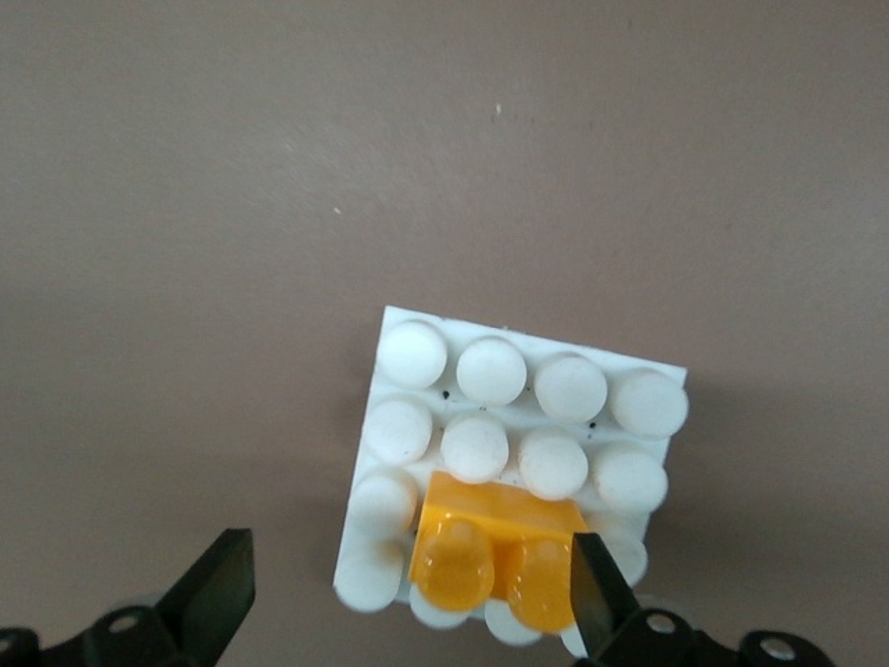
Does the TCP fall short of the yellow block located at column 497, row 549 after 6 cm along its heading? No.
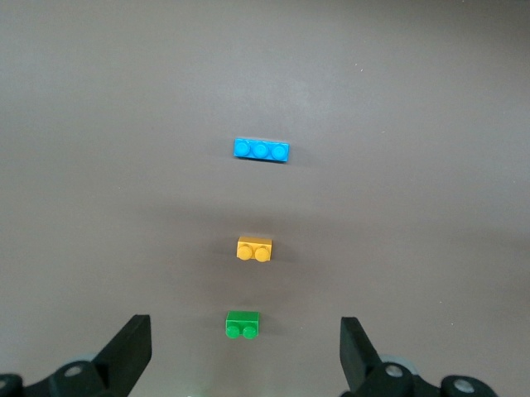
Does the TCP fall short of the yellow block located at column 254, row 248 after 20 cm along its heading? Yes.
